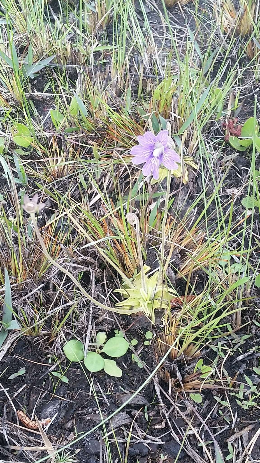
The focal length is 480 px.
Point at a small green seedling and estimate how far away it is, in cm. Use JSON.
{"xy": [96, 355], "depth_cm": 42.6}
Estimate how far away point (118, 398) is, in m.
0.419
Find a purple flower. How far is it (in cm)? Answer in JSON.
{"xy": [154, 153], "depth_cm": 39.0}
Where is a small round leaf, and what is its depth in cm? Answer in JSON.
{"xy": [115, 346], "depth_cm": 43.2}
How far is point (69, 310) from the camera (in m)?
0.444
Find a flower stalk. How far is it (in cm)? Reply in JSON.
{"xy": [163, 227], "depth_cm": 39.5}
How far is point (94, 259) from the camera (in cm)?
47.9
